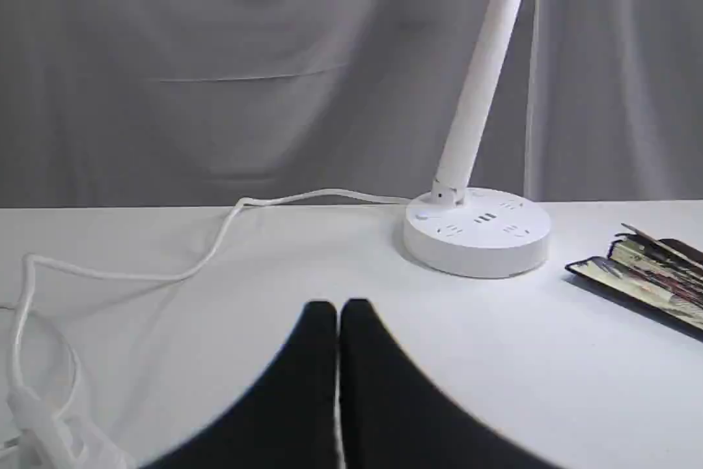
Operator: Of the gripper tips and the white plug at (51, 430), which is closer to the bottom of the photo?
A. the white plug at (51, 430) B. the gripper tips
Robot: A. the white plug at (51, 430)
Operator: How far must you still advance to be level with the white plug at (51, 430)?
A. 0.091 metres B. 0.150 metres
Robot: B. 0.150 metres
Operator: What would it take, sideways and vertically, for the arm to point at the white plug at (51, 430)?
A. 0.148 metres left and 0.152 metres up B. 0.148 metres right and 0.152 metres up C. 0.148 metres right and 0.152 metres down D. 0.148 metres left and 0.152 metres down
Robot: D. 0.148 metres left and 0.152 metres down
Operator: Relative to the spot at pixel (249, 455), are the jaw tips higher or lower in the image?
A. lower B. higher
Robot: B. higher
